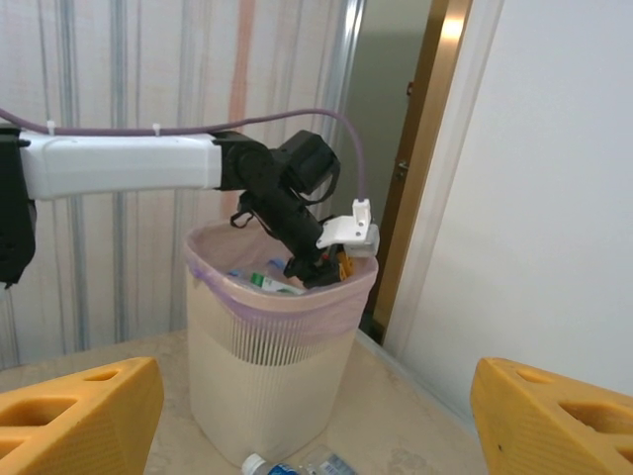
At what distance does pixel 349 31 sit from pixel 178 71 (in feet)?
1.295

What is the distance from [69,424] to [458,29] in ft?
2.864

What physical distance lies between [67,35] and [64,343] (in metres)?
0.571

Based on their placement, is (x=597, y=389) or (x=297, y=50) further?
(x=297, y=50)

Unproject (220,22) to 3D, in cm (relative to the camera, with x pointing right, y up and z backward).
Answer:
(-17.7, 40.1, -72.9)

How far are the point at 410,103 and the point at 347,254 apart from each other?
74.77 inches

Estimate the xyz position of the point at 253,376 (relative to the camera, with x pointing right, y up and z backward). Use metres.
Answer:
(-0.076, -0.177, -0.487)

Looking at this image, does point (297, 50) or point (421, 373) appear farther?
point (421, 373)

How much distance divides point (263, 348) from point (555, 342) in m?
0.503

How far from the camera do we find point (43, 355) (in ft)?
2.494

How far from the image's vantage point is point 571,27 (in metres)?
0.597

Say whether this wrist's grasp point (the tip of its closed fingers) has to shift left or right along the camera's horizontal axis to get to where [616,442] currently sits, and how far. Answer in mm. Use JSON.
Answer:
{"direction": "right", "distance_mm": 44}

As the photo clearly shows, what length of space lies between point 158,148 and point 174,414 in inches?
17.72

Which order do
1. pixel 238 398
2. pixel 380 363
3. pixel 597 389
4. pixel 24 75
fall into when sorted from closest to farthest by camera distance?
pixel 597 389, pixel 238 398, pixel 24 75, pixel 380 363

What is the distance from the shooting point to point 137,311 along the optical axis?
844 millimetres

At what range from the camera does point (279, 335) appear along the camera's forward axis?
0.462 meters

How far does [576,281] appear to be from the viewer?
61.9 centimetres

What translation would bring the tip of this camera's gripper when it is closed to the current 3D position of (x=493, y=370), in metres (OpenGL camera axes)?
(0.038, 0.004, 0.010)

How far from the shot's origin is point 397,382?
31.24 inches

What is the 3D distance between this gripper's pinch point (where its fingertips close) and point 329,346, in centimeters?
45.9

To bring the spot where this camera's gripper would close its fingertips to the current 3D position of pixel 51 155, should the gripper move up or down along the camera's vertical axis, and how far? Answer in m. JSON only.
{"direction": "up", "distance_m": 0.106}

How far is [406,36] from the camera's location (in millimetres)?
2355

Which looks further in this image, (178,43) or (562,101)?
(178,43)

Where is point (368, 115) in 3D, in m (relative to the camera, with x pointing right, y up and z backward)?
(0.371, 0.818, -2.659)

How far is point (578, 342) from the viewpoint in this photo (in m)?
0.622

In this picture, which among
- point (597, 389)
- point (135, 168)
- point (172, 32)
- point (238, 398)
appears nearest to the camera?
point (597, 389)

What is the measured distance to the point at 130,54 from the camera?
0.664 metres
